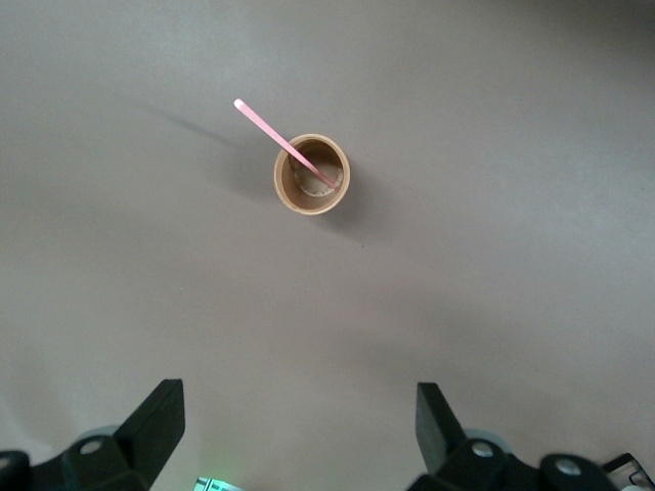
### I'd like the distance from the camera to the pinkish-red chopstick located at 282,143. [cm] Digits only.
40.8

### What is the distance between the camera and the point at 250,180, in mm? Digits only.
541

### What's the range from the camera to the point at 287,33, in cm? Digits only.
49.8

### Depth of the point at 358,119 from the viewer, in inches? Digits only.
20.4

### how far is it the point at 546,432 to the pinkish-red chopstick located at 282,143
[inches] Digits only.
23.1

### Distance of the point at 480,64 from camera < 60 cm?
yes

